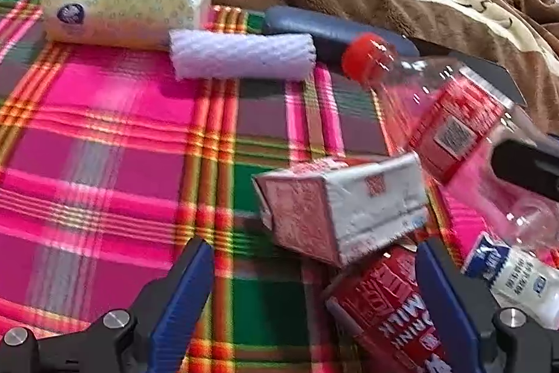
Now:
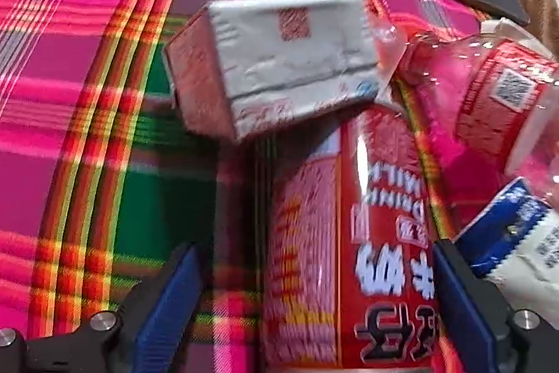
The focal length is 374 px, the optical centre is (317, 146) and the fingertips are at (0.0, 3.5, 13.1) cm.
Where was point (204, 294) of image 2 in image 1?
[305, 367]
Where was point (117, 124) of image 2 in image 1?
[216, 239]
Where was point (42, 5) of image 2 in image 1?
[116, 117]
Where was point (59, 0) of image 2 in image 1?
[132, 113]
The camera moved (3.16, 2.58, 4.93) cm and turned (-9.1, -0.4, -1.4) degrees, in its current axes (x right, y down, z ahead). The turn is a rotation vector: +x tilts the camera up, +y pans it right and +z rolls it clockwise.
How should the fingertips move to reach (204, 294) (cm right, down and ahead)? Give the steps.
Match in image 1: (305, 367)
Lens distortion: too large to triangulate
Depth ≈ 11.5 cm
Right of the camera ≈ -3.8 cm
Down from the camera ≈ 5.0 cm
From the fingertips = (right, down, depth) - fingertips = (-3.8, 5.0, 11.5) - (0.0, 3.5, 13.1) = (-3.8, 1.5, -1.6) cm
Would closing now pinch that exact spot? maybe
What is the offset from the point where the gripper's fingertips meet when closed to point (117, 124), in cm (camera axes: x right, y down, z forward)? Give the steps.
Match in image 1: (216, 239)
Lens distortion: too large to triangulate
Depth ≈ 13.9 cm
Right of the camera ≈ -8.3 cm
Down from the camera ≈ -1.0 cm
From the fingertips = (right, down, depth) - fingertips = (-8.3, -1.0, 13.9) - (0.0, 3.5, 13.1) = (-8.3, -4.5, 0.8) cm
Would closing now pinch that exact spot? no
